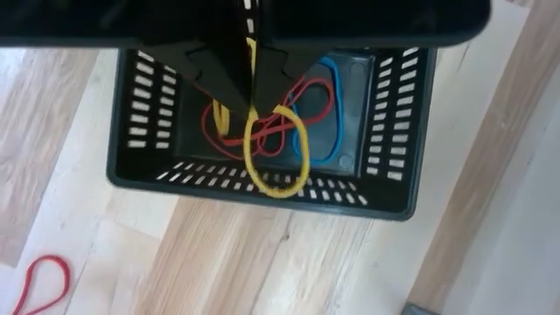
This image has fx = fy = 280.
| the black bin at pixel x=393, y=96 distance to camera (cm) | 16.5 |
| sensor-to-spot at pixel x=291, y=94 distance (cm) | 19.0 |
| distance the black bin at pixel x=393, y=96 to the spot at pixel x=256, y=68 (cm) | 12.1 |
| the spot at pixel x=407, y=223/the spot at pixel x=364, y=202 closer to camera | spot at pixel x=364, y=202 |
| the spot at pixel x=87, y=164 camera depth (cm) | 19.3 |
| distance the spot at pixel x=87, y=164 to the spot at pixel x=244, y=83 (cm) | 16.5 |
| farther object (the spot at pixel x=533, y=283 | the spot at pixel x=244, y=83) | spot at pixel x=533, y=283 |
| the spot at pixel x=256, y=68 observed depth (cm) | 6.9 |
